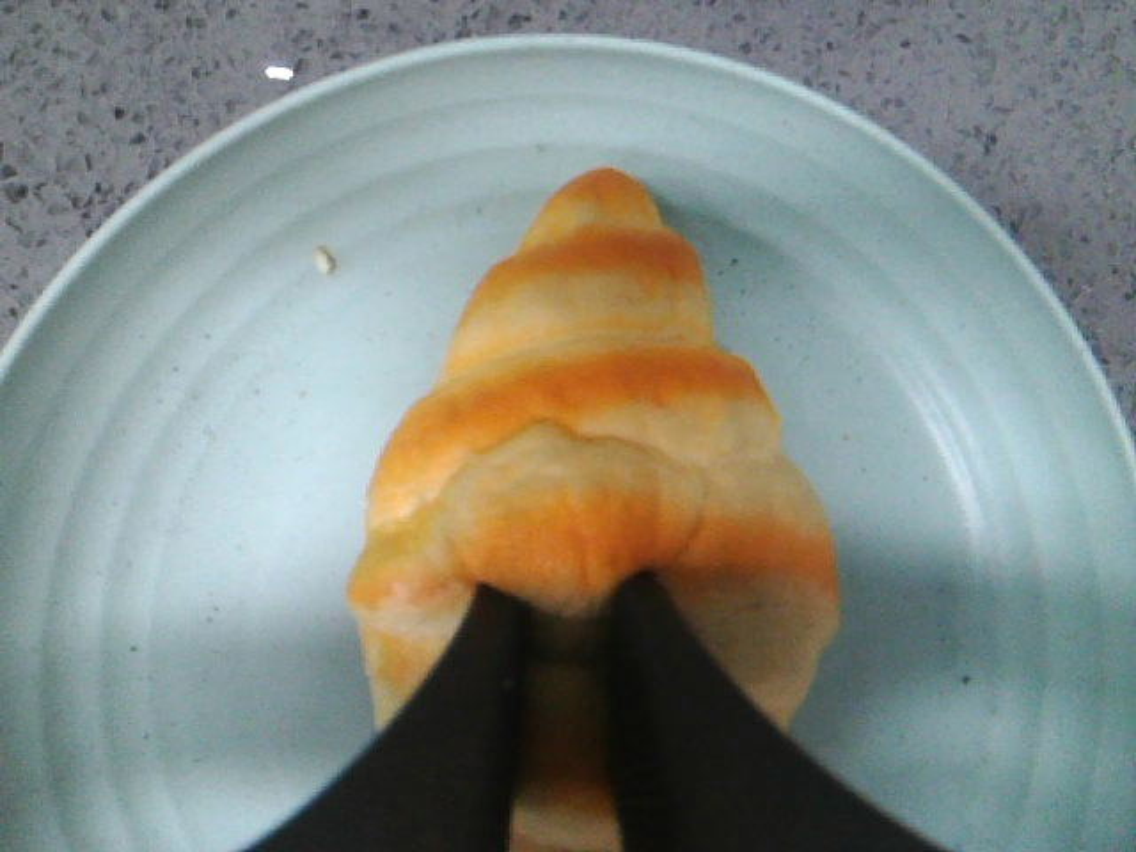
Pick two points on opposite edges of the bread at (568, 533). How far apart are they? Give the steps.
Actual size ~ 7.2 cm
Opposite edges: (369, 680), (764, 390)
Size in the image = sqrt((764 - 369)**2 + (680 - 390)**2) = 490 px
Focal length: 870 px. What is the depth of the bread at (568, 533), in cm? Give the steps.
Distance = focal length * actual size / size in the image = 870 * 7.2 / 490 = 12.8 cm
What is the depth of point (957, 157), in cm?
19.1
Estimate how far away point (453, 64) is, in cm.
14.4
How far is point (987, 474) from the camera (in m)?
0.170
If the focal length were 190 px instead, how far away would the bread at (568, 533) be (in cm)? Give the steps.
Distance = focal length * actual size / size in the image = 190 * 7.2 / 490 = 2.8 cm
